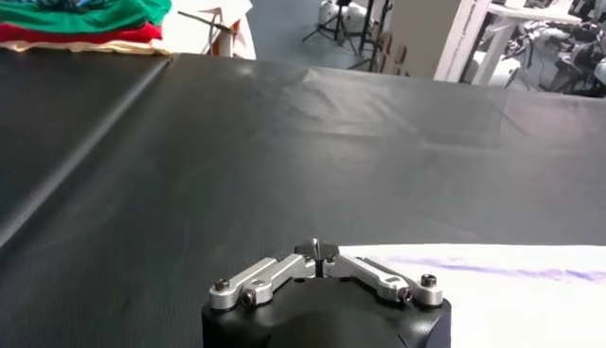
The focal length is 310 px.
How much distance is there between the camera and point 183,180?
0.283 m

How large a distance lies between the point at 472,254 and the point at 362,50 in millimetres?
3140

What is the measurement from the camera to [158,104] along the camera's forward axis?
1.233 ft

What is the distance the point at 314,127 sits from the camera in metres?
0.375

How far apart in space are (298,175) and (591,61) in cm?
219.4

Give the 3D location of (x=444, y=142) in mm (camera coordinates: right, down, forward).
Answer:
(174, -40, 382)

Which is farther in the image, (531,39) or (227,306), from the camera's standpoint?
(531,39)

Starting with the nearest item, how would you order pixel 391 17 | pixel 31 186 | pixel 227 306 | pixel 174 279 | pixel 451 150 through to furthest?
1. pixel 227 306
2. pixel 174 279
3. pixel 31 186
4. pixel 451 150
5. pixel 391 17

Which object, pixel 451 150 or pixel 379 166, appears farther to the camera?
pixel 451 150

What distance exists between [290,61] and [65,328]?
2.687m

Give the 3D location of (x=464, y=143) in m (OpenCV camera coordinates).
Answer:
(0.202, -0.040, 0.387)

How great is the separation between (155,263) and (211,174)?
0.329 ft

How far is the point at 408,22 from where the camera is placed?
1486 millimetres

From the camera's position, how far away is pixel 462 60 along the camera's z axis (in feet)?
3.950

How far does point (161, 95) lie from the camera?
1.293 feet

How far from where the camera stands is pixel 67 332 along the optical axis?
17.6 centimetres

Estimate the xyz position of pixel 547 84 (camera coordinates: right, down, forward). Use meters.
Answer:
(2.259, -0.833, 2.843)

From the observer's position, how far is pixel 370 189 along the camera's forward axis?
0.301 metres

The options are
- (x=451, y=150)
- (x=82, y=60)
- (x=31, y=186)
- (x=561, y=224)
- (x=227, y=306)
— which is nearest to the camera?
(x=227, y=306)

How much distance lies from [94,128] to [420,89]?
0.451 metres

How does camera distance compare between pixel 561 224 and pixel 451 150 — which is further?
pixel 451 150

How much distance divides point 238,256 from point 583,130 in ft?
1.732

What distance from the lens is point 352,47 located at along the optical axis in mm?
3111
